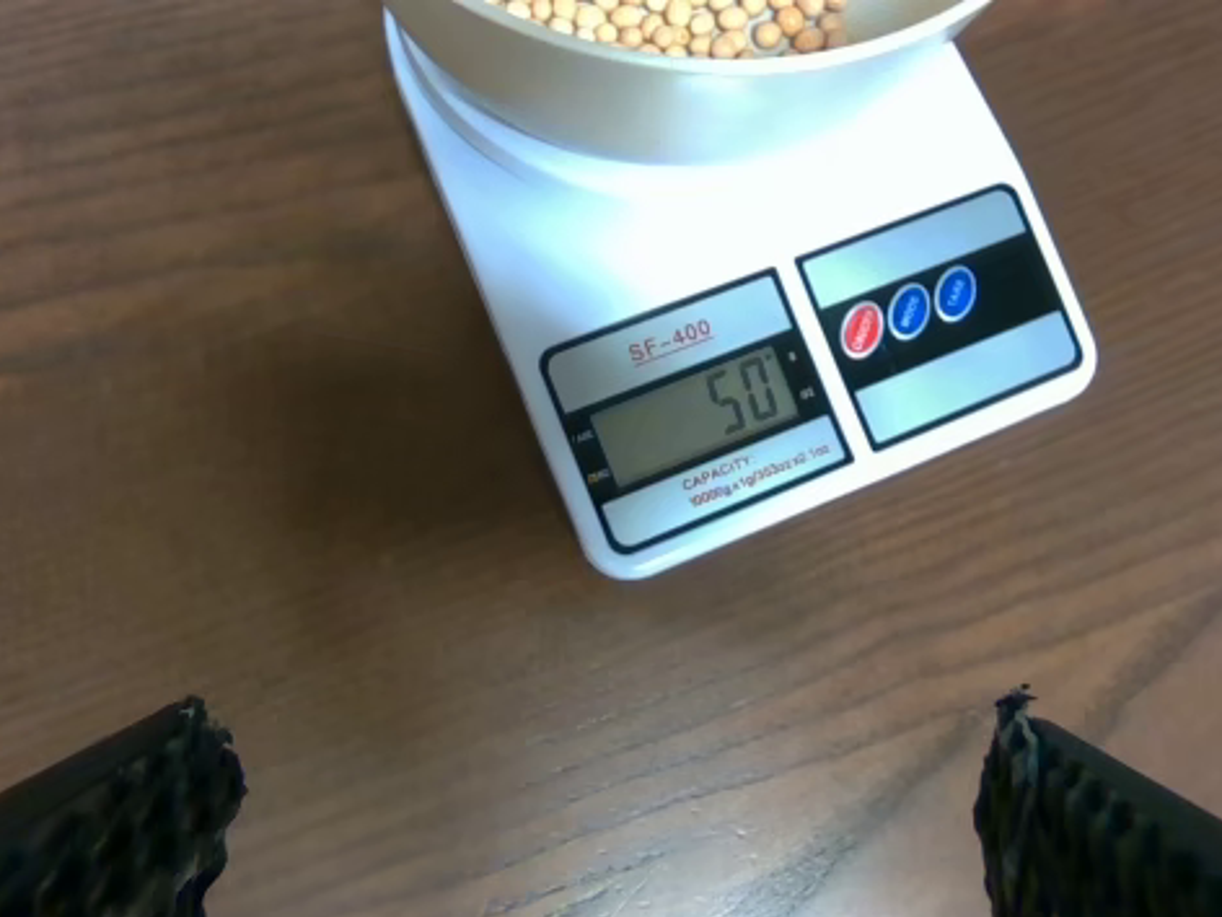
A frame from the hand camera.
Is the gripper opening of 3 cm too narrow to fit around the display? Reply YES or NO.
NO

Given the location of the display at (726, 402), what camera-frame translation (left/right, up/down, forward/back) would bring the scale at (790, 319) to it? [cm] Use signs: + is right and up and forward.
(-1.8, -2.2, -0.4)

